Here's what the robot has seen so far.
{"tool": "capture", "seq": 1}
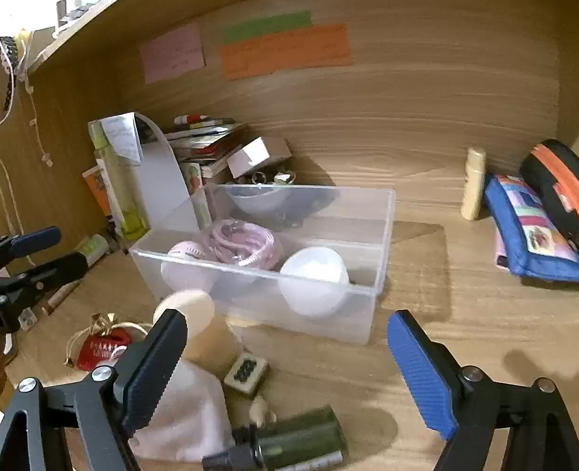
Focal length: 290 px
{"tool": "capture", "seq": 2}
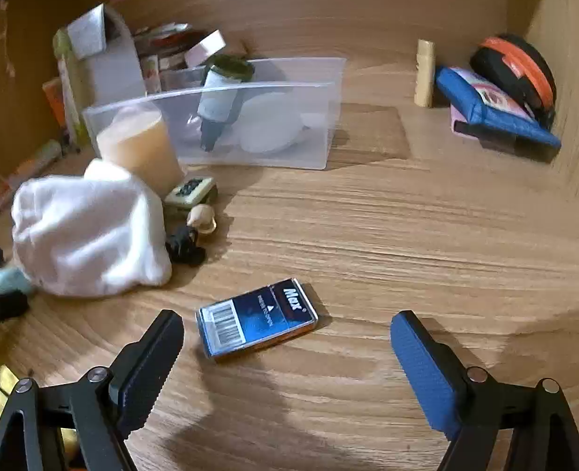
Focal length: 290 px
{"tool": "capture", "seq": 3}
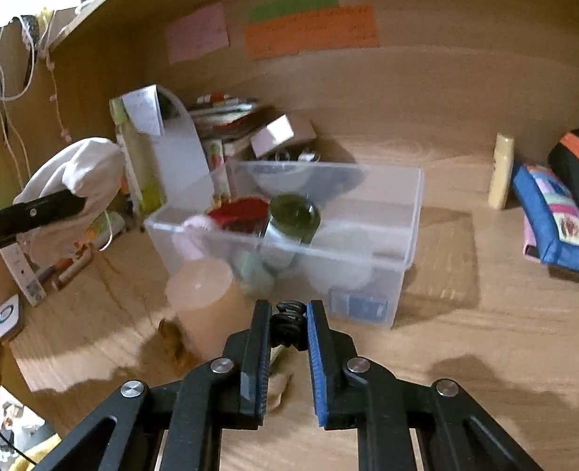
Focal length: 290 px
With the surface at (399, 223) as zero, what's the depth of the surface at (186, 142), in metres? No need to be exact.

~0.06 m.

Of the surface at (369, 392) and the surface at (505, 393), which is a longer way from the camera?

The surface at (505, 393).

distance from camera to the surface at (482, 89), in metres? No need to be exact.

~0.29 m.

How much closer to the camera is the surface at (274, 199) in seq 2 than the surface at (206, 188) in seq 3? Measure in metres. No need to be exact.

0.15 m.

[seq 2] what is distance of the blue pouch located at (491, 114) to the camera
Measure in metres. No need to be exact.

~0.22 m.

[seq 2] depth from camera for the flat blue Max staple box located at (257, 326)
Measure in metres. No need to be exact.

~0.12 m.

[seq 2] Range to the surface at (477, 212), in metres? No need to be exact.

~0.18 m.

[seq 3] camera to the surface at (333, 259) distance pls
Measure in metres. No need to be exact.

~0.20 m.

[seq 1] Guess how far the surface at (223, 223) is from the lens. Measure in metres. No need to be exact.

~0.39 m.

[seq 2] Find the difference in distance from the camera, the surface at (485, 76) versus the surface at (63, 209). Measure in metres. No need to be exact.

~0.14 m.

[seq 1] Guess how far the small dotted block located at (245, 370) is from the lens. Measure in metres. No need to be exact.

~0.21 m.

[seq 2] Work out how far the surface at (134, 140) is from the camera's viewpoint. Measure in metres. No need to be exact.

~0.16 m.

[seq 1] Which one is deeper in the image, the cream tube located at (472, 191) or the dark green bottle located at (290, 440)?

The cream tube.

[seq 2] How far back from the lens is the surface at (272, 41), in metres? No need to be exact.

~0.39 m.

